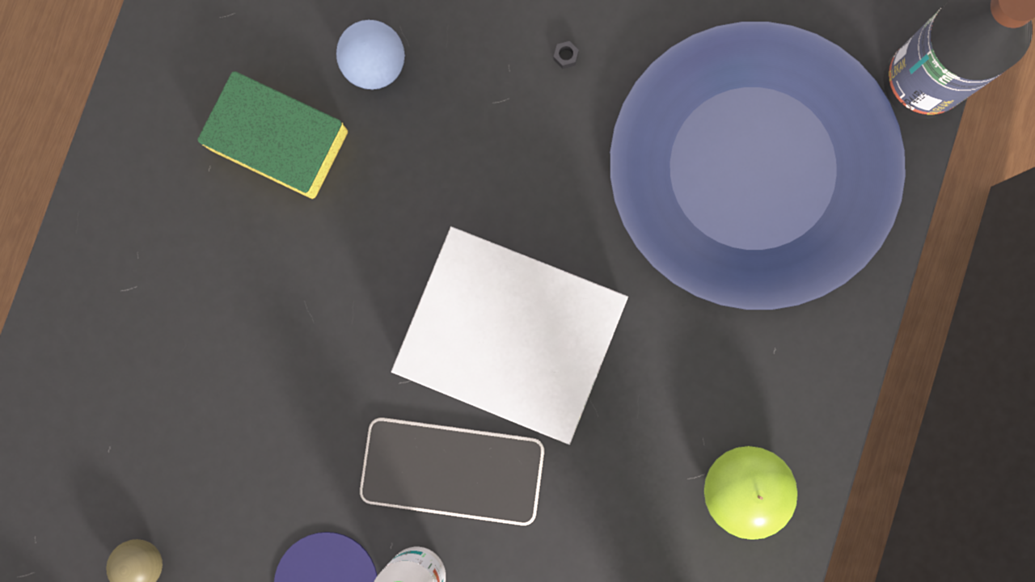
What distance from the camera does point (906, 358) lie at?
1.630 m

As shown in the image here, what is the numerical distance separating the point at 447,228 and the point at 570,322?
149 mm

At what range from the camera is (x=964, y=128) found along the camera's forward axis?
1.661 meters

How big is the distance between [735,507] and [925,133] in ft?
1.179

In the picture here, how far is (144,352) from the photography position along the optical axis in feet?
2.868

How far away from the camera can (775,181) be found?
0.865m

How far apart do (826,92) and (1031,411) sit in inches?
24.97

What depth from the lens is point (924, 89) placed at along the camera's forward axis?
0.810m

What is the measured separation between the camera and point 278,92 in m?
0.859

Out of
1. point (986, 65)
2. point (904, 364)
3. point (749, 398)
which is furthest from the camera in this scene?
point (904, 364)

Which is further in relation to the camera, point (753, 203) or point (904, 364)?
point (904, 364)

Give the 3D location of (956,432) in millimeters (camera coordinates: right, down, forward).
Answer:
(632, 204, 1473)

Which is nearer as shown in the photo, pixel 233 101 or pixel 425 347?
pixel 425 347

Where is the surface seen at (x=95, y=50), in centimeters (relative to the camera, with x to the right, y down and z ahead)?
(-71.1, -40.5, 172.3)

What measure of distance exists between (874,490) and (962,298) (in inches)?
13.12

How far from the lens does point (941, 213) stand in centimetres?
164.9

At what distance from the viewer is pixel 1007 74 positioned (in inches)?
65.61
